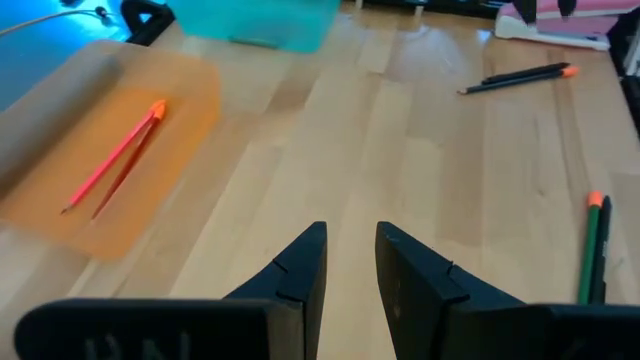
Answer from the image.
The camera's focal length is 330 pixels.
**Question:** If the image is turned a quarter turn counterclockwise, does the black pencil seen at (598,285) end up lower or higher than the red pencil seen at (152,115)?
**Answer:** higher

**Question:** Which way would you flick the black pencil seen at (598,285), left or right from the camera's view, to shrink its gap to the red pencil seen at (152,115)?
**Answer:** left

